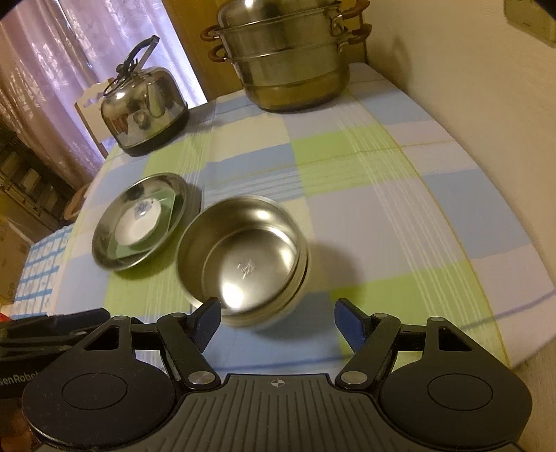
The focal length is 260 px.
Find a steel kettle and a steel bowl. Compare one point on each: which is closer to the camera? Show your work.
Steel kettle: at (143, 109), depth ≈ 50.0 cm
Steel bowl: at (242, 248), depth ≈ 25.3 cm
Depths: 25.3 < 50.0
Closer to the camera: steel bowl
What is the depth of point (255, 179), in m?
0.409
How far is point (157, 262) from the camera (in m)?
0.364
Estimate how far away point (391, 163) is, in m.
0.355
